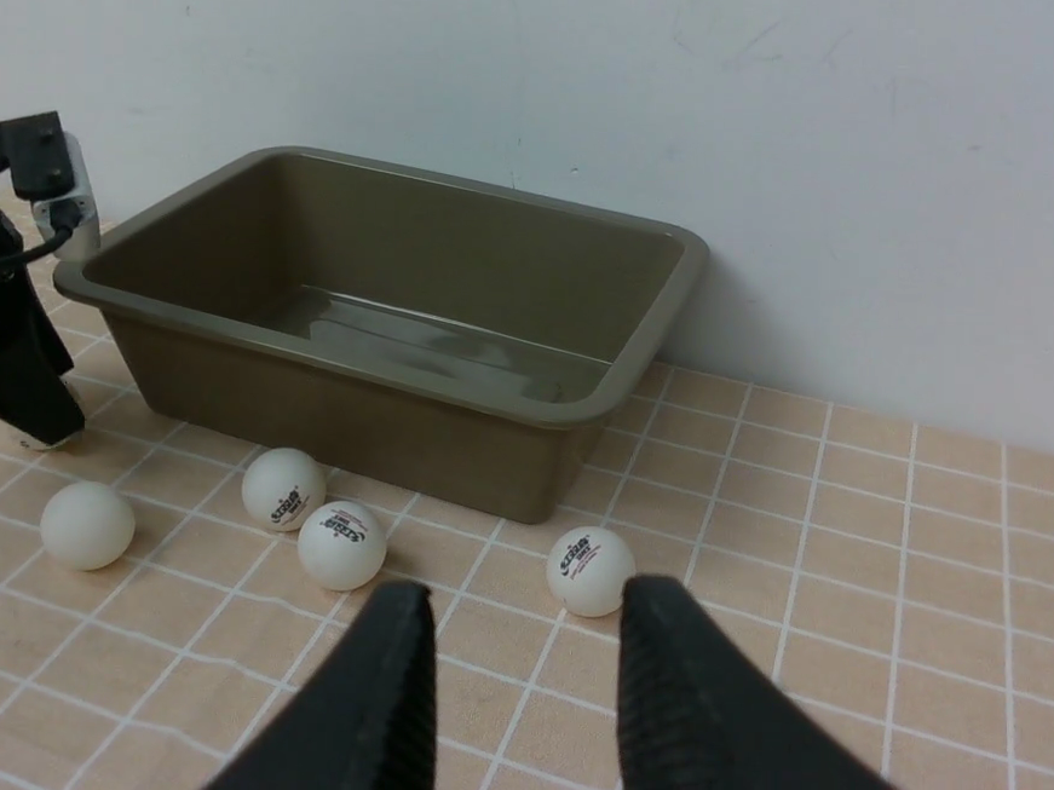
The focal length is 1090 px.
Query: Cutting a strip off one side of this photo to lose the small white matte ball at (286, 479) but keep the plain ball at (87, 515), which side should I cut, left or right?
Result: right
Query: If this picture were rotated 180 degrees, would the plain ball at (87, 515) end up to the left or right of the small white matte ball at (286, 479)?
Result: right
